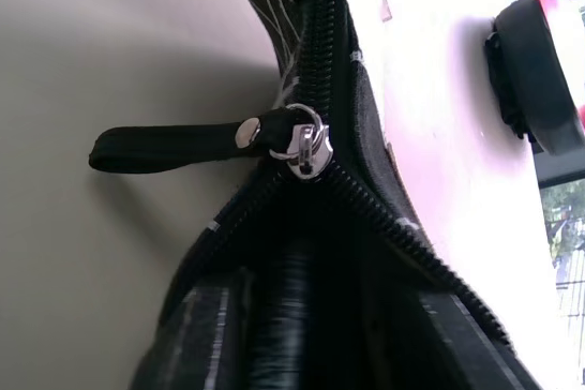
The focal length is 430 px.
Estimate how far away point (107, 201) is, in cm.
12.1
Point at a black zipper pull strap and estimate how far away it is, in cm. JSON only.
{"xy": [151, 149], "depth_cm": 10.2}
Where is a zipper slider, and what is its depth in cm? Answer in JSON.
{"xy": [309, 153], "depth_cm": 8.4}
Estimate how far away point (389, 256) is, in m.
0.079
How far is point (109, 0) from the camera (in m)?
0.142
